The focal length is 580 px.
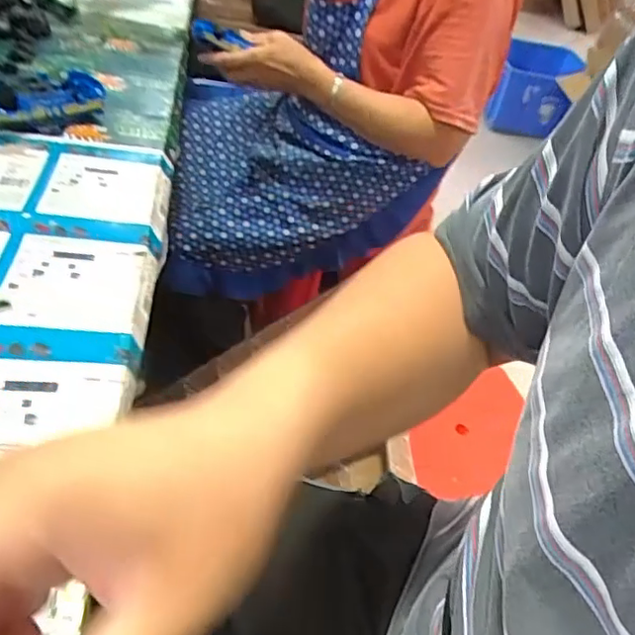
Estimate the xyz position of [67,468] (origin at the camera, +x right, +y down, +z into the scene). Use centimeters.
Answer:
(-7.0, 4.3, 16.4)

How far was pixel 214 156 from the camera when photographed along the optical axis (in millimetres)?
1261

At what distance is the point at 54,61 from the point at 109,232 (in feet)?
1.682

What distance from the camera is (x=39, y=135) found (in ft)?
2.191

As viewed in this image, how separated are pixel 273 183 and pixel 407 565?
772 millimetres

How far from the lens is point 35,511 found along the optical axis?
15.8cm

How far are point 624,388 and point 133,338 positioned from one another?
0.334 metres

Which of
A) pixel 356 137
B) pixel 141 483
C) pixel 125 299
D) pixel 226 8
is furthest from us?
pixel 226 8

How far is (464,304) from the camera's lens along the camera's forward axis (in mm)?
345

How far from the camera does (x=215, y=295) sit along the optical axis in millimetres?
1115

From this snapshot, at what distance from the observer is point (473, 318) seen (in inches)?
13.58

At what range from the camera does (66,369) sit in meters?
0.397

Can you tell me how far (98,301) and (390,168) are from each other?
2.193ft

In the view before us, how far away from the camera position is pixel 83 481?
164 millimetres

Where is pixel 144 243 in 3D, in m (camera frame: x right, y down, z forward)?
(-0.156, -0.067, 0.532)

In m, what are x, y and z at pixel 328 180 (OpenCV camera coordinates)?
(0.020, -0.237, 1.021)

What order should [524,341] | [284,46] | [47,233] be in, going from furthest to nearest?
[284,46], [47,233], [524,341]

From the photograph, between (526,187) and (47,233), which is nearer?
(526,187)

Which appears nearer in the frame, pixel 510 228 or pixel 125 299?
pixel 510 228

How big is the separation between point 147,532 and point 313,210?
2.900 feet

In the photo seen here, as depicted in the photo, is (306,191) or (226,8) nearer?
(306,191)

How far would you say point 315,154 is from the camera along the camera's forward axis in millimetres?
1054

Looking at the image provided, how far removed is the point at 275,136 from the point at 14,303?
32.90 inches
